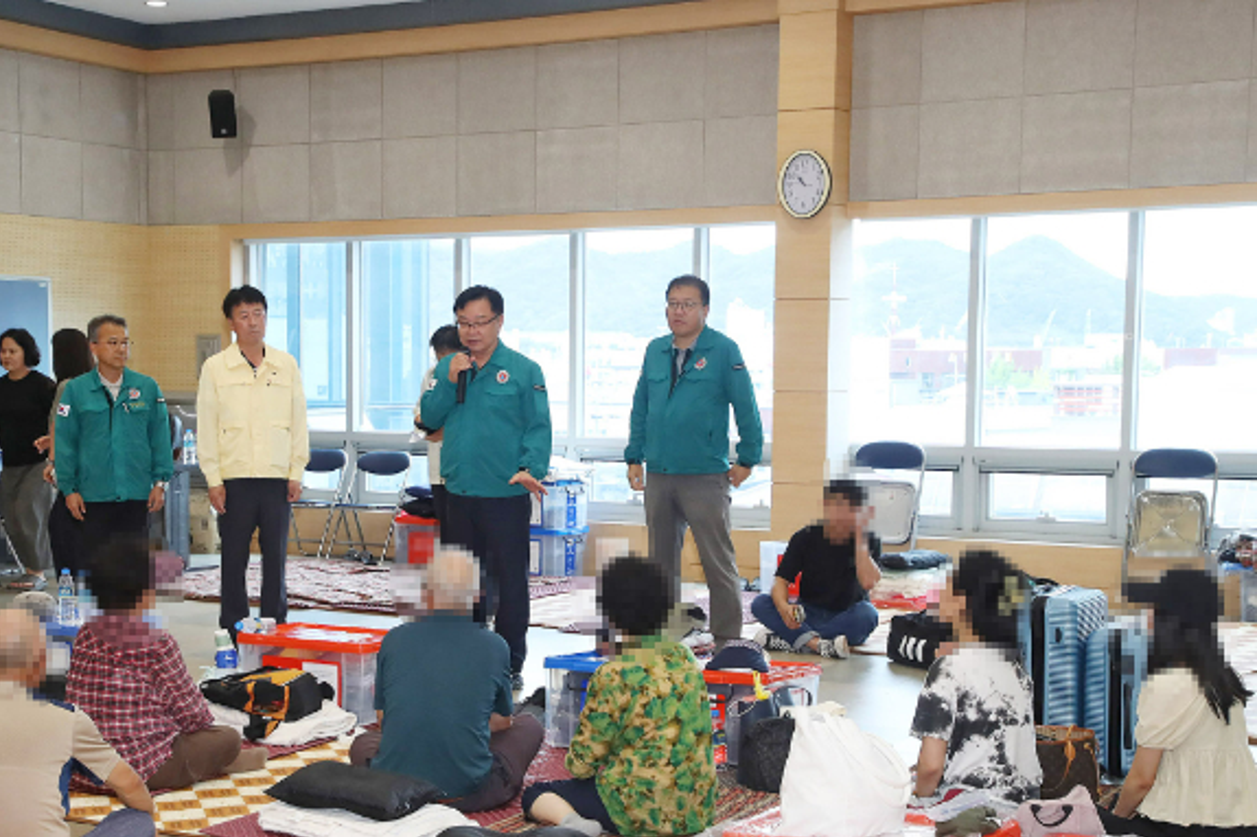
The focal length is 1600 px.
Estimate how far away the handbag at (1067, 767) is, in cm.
503.1
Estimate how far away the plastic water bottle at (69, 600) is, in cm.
705.1
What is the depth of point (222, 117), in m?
12.641
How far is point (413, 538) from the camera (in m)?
11.137
